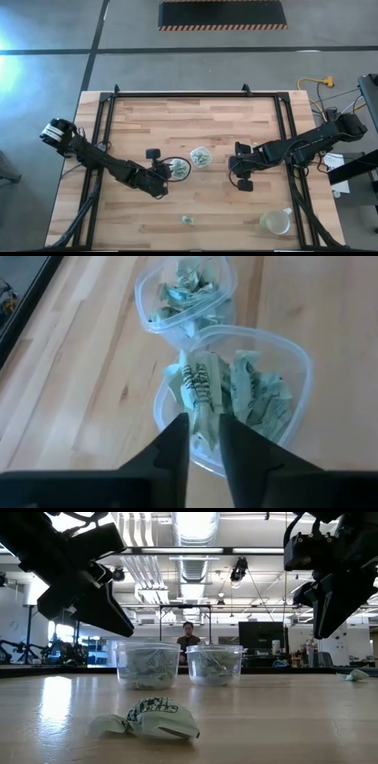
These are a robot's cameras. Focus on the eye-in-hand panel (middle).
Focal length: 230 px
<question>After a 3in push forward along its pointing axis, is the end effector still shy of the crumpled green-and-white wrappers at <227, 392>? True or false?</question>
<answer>false</answer>
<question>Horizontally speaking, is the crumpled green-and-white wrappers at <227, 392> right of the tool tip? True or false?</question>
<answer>true</answer>
